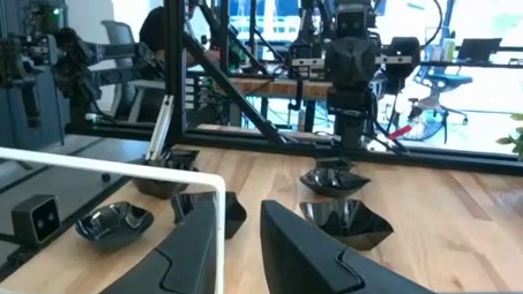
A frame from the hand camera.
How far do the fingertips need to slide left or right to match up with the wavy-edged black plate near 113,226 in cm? left: 12.4 cm
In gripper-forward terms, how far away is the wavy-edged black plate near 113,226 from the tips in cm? roughly 28.2 cm
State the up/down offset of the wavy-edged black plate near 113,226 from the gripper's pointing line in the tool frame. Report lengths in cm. down: 17.3 cm
